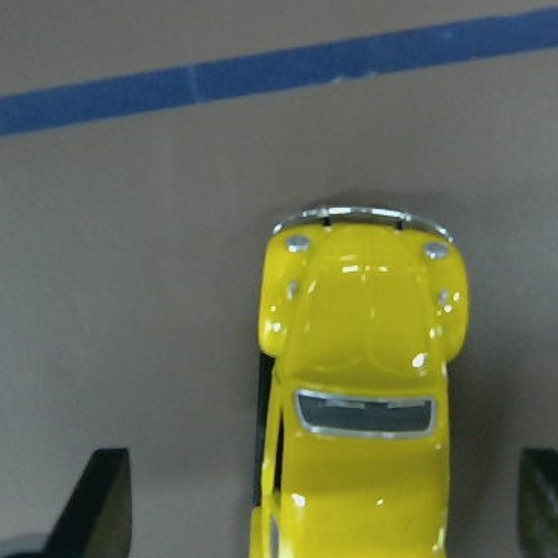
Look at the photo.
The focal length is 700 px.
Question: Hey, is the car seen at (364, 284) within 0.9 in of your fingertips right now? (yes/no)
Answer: No

